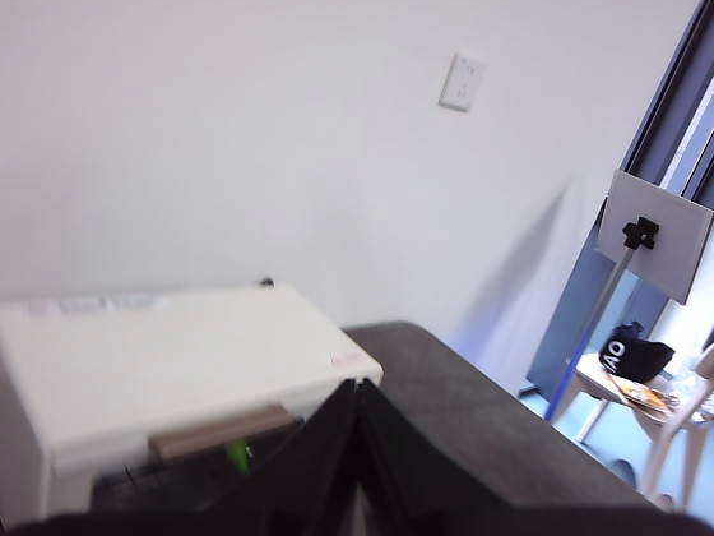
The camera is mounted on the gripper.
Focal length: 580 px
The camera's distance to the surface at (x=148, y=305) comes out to 0.64 meters.
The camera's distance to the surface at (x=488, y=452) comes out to 0.93 meters.
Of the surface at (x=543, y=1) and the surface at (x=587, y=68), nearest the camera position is the surface at (x=543, y=1).
